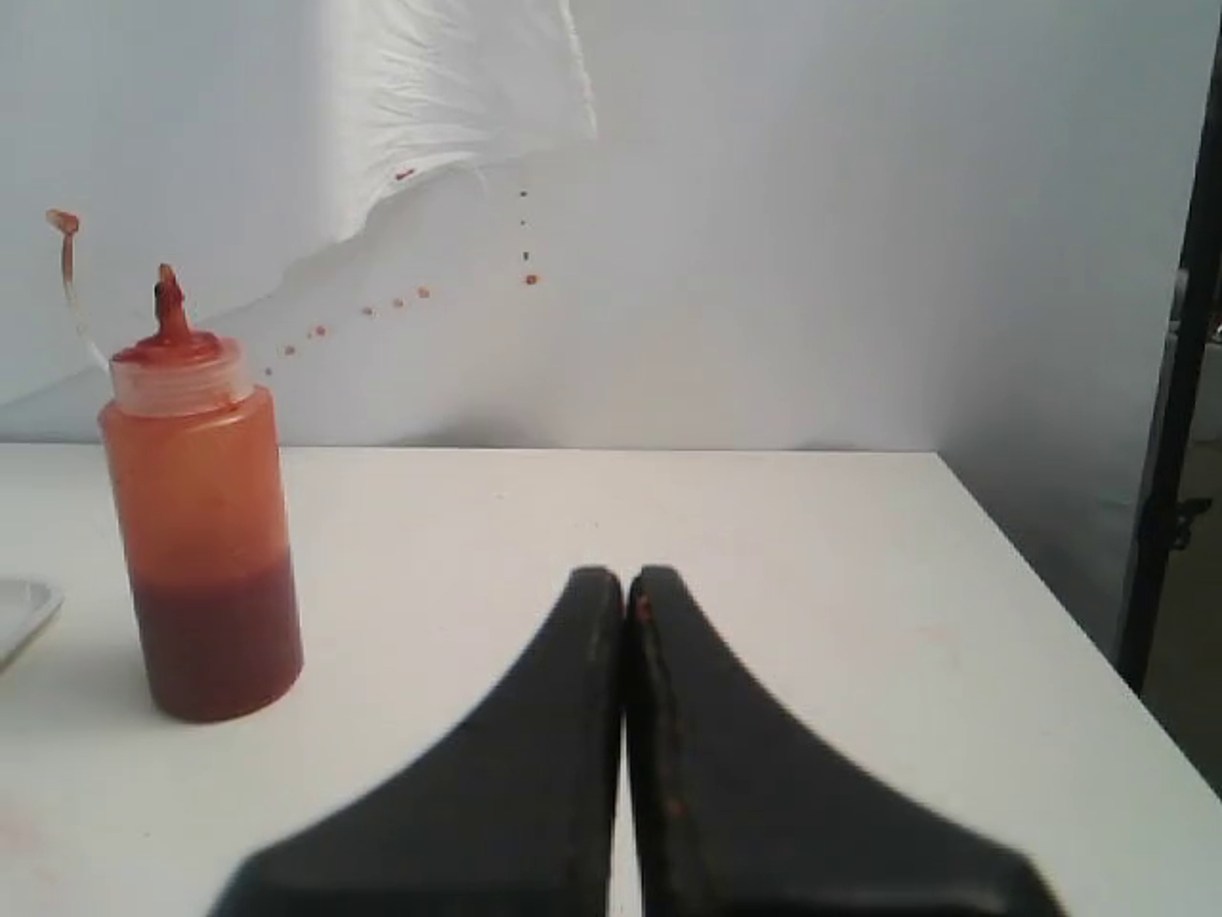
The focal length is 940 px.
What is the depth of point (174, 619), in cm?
42.3
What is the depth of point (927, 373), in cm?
74.2
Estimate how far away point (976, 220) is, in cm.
69.1
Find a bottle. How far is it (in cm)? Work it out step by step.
Position in the image: (201, 535)
Edges: (160, 268), (241, 716)
Size in pixels = √((241 - 160)² + (716 - 268)²) = 455 px
Real size ≈ 20.8 cm
Distance = focal length · real size / size in pixels = 940 · 20.8 / 455 = 43.0 cm
